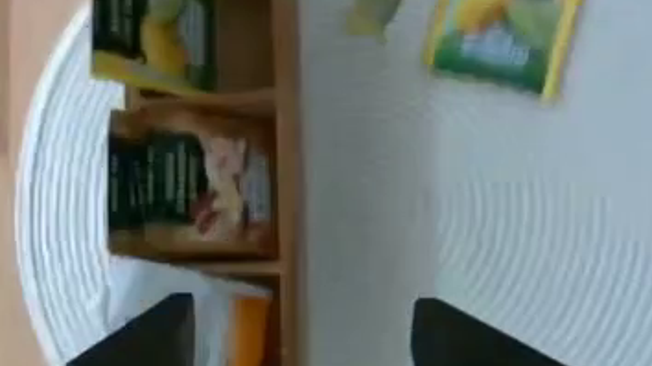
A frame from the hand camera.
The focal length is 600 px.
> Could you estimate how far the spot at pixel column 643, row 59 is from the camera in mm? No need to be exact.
Depth: 305 mm.
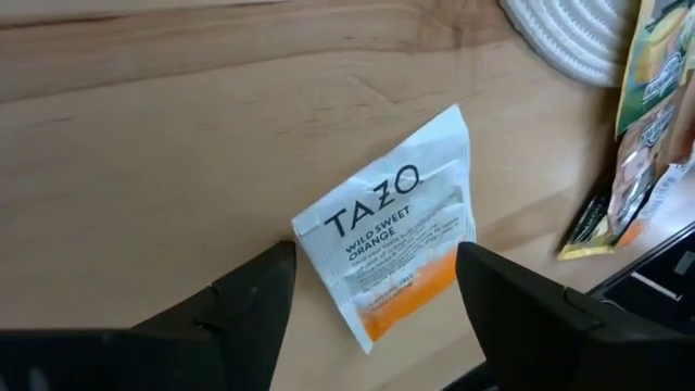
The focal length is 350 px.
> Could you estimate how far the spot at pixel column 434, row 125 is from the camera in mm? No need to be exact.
Depth: 112 mm.
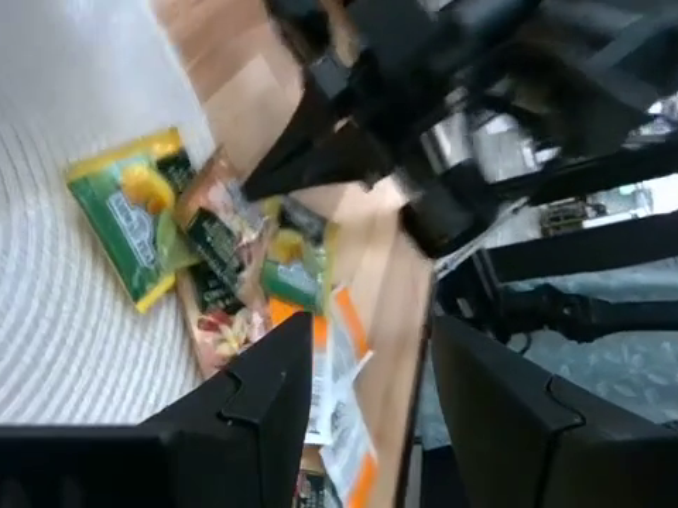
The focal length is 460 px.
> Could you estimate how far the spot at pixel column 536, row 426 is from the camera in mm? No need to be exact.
Depth: 63 mm.
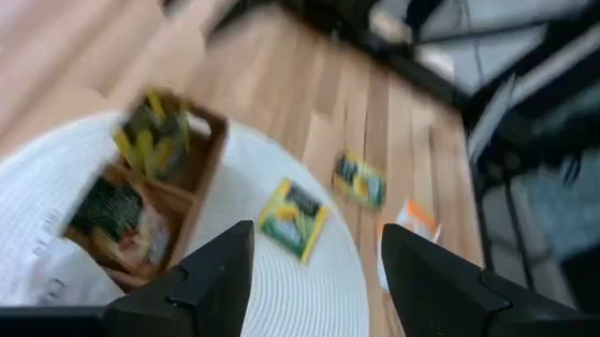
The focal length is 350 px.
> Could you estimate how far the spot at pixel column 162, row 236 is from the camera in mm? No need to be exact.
Depth: 281 mm.
